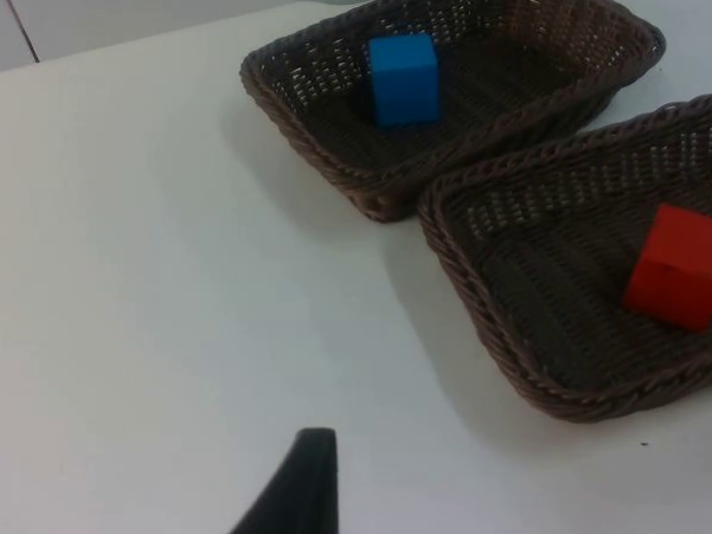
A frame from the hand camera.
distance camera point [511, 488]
About 40.3 centimeters.
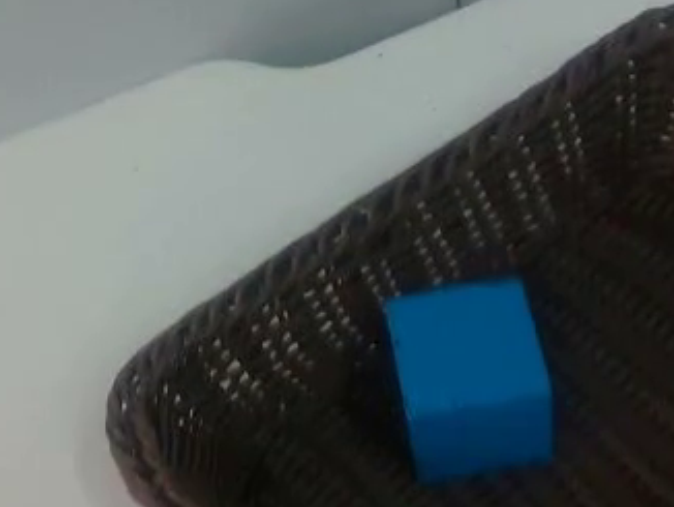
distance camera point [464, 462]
About 44.7 centimeters.
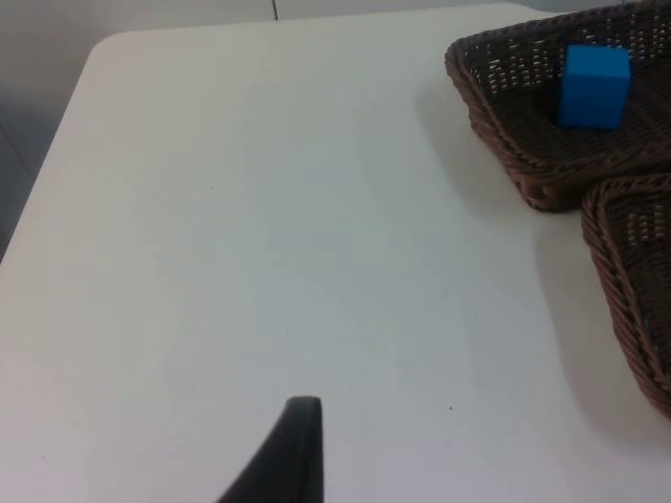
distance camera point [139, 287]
About 50.9 centimeters.
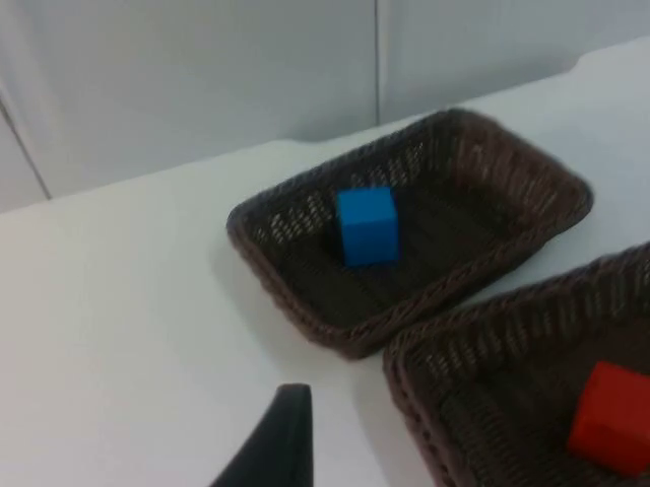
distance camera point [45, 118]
About 63.1 centimeters.
